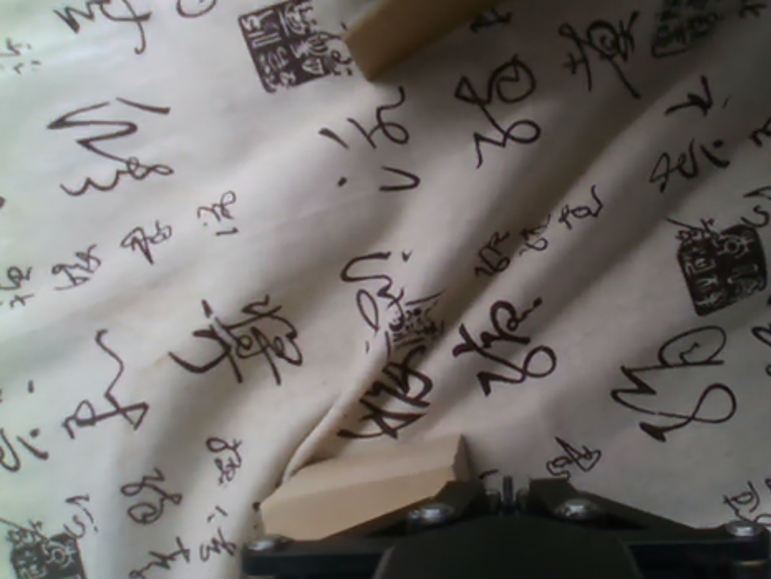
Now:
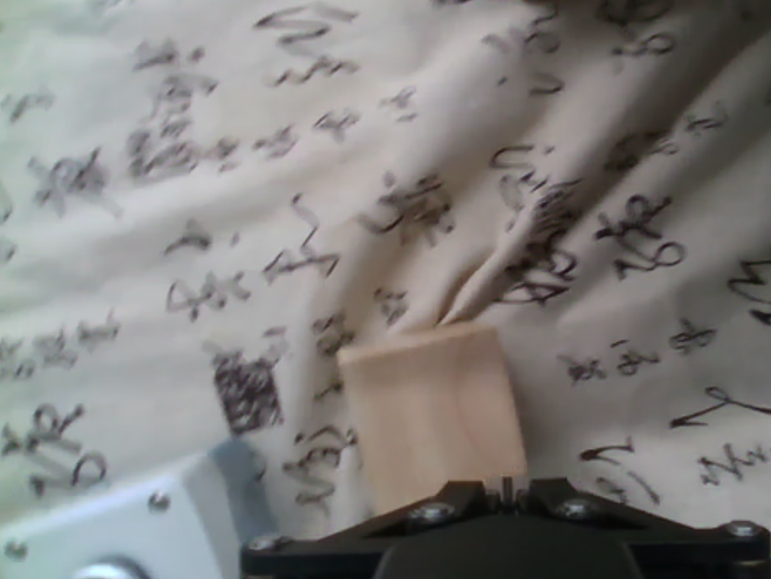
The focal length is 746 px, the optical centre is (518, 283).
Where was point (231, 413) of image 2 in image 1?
out of view
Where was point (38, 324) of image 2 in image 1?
out of view
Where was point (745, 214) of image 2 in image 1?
[624, 317]
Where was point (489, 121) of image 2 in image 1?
[325, 231]
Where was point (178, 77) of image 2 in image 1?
out of view
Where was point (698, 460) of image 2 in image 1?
out of view
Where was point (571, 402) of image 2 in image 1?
hidden
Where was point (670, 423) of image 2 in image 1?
hidden
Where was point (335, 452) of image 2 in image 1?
out of view
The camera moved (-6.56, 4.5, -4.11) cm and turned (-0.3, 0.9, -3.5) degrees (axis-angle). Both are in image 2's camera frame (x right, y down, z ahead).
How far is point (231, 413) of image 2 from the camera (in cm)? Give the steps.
Same point in image 1: out of view, so can't triangulate
Estimated depth ≈ 32.5 cm
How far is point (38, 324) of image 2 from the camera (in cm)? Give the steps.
Same point in image 1: out of view, so can't triangulate
Estimated depth ≈ 32.1 cm
